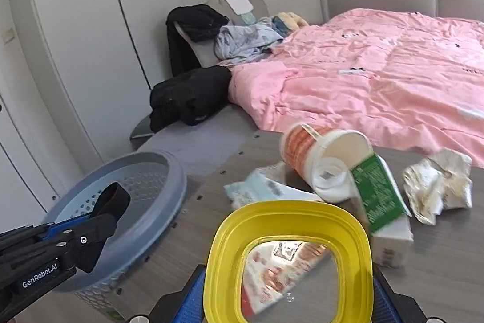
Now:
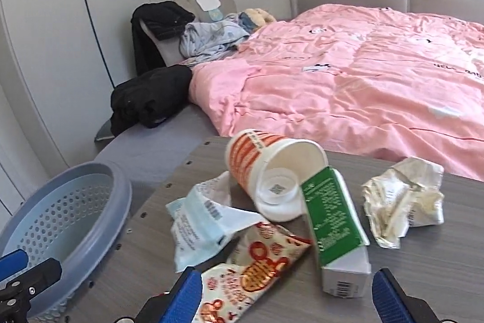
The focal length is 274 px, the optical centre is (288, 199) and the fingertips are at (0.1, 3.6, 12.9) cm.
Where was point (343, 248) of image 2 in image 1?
[389, 218]
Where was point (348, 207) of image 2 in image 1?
[392, 186]
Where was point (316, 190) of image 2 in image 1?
[365, 172]
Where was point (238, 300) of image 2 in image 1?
[296, 267]
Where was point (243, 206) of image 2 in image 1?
[300, 187]
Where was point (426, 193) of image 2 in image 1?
[457, 179]
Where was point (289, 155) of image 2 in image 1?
[339, 145]
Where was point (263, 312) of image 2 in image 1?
[318, 278]
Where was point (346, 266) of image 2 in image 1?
[392, 234]
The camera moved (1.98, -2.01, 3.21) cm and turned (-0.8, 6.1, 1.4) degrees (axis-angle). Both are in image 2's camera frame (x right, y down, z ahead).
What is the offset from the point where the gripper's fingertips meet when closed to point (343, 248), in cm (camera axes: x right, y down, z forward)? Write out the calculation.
In image 1: (389, 218)
Lens distortion: small
Without the rotation = (389, 218) rotated by (0.8, -6.1, -1.4) degrees = (357, 212)
Shift in y = 212 - 248 = -36 px
Pixels from centre = 212 - 199 = 13 px
Depth = (focal length * move down - pixels from centre * move ahead) / shift = (274 * (-2.01) - 13 * 3.21) / (-36) = (-550.74 - 41.73) / (-36) = -592.47 / (-36) = 16.5 cm
Right of the camera = (x - centre x) * depth / focal length = (343 - 288) * 16.5 / 274 = 3.3 cm
Down from the camera = (y - centre y) * depth / focal length = (248 - 199) * 16.5 / 274 = 3.0 cm
From the fingertips = (right, down, depth) - fingertips = (3.3, 3.0, 16.5) - (0.1, 3.6, 12.9) = (3.2, -0.6, 3.6) cm
Is that point where the fingertips would close? no
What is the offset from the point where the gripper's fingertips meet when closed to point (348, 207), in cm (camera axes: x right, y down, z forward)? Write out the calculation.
In image 1: (392, 186)
Lens distortion: too large to triangulate
Estimated depth ~ 17.4 cm
Right of the camera = (x - centre x) * depth / focal length = (348 - 288) * 17.4 / 274 = 3.8 cm
Down from the camera = (y - centre y) * depth / focal length = (207 - 199) * 17.4 / 274 = 0.5 cm
From the fingertips = (right, down, depth) - fingertips = (3.8, 0.5, 17.4) - (0.1, 3.6, 12.9) = (3.7, -3.1, 4.5) cm
Is that point where the fingertips would close? no
